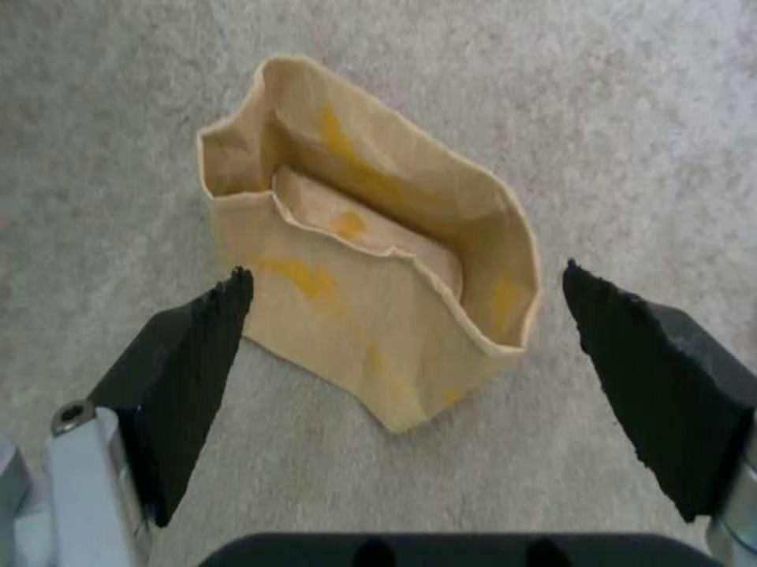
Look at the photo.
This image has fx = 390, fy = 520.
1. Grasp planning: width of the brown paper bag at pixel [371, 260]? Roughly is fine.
16 centimetres
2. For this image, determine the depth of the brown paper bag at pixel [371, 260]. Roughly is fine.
21 centimetres
